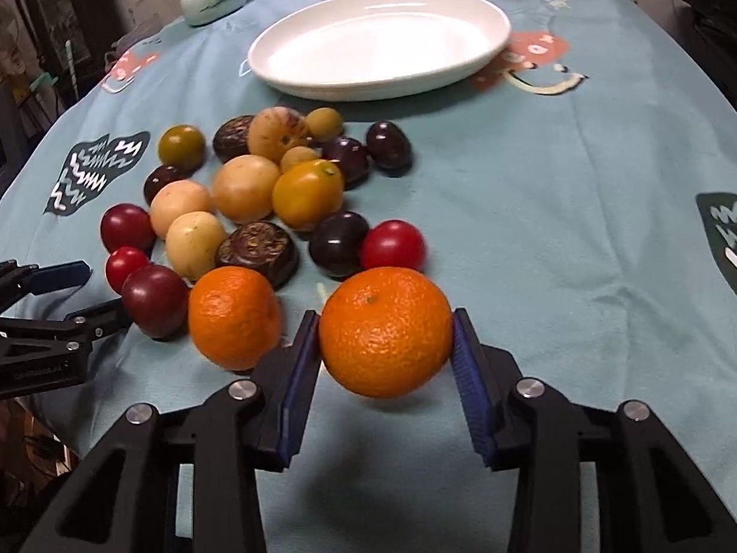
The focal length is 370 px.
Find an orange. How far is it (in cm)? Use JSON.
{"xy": [387, 320], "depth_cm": 10.0}
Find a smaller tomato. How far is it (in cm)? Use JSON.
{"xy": [394, 242], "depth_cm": 16.5}
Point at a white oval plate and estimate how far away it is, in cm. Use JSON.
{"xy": [391, 43], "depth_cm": 34.2}
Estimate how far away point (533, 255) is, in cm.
17.4
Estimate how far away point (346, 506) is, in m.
0.11
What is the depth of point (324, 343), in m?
0.10
